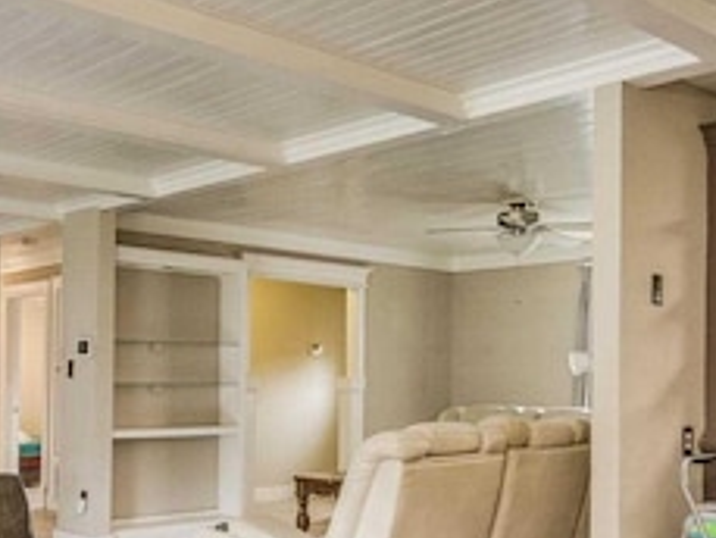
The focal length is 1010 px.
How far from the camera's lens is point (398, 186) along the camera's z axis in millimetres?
6697

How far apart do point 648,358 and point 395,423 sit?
5603 millimetres

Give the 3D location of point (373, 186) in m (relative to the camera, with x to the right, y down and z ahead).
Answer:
(0.09, -0.51, 6.68)

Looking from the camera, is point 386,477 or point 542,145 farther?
point 542,145

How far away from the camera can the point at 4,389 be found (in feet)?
27.8

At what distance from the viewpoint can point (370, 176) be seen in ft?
20.9

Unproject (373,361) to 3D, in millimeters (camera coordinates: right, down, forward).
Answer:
(135, 868, 9268)

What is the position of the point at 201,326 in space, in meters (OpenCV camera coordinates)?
(-1.23, 0.47, 7.89)

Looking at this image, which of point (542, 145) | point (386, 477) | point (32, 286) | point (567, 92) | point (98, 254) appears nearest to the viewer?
point (386, 477)

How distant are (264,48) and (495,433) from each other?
1.73 m

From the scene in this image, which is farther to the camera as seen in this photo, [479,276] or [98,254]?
[479,276]

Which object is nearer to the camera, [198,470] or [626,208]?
[626,208]

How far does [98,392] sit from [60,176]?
1.51m

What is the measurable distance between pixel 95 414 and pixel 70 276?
0.99m

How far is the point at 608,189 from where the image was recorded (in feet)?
13.2

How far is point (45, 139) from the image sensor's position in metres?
5.50

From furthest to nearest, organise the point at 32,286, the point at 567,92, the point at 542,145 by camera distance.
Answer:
the point at 32,286 → the point at 542,145 → the point at 567,92

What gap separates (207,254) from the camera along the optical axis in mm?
7900

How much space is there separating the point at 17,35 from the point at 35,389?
7.27 meters

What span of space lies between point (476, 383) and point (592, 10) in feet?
21.2

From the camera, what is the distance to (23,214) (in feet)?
23.9

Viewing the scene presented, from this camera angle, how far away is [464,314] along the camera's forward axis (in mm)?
10097

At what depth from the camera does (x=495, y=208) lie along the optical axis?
7491mm
